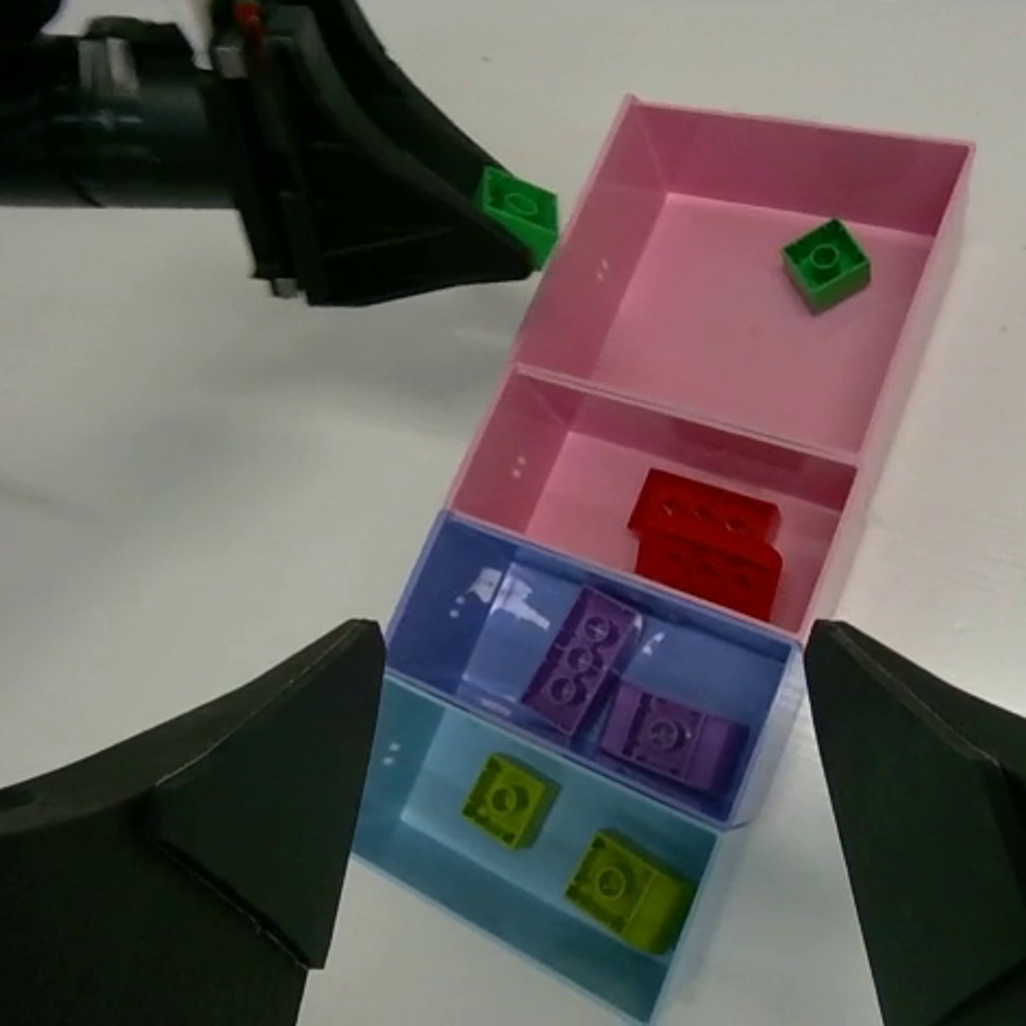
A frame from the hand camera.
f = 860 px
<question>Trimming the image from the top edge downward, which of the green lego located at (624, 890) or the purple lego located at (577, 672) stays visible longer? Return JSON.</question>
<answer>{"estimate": "the green lego"}</answer>
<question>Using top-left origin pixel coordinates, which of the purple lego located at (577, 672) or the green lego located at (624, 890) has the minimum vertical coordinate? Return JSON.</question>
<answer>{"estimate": "the purple lego"}</answer>
